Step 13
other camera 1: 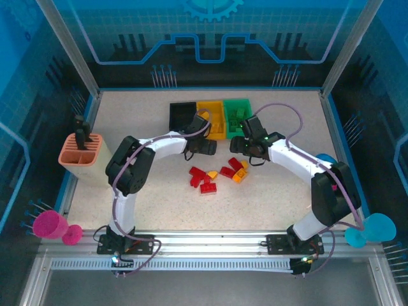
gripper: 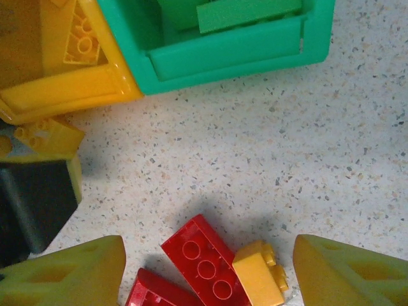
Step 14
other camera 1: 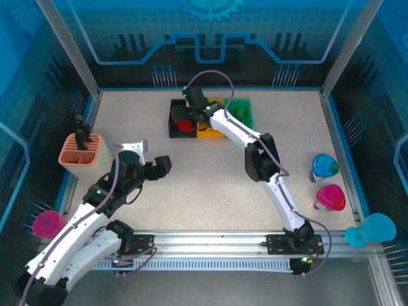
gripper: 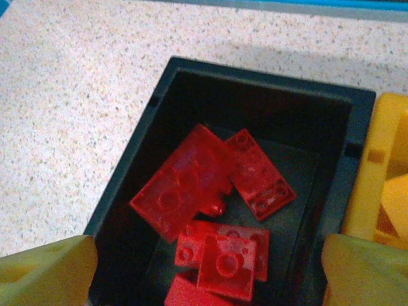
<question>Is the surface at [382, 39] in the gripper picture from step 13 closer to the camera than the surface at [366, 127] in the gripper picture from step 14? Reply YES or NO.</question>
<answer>NO.</answer>
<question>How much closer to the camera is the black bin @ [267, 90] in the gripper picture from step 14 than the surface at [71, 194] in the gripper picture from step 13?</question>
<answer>23 mm.</answer>
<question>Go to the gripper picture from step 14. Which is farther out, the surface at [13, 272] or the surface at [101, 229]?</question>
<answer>The surface at [101, 229].</answer>
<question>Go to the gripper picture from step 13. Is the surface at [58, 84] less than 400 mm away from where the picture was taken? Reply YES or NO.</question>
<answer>YES.</answer>
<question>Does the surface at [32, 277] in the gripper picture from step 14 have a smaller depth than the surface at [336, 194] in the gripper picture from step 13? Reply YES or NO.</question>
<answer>YES.</answer>
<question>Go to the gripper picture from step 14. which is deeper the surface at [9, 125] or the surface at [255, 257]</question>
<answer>The surface at [9, 125].</answer>
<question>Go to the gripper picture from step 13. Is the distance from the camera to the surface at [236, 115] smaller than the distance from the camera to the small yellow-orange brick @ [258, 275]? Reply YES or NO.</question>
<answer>NO.</answer>
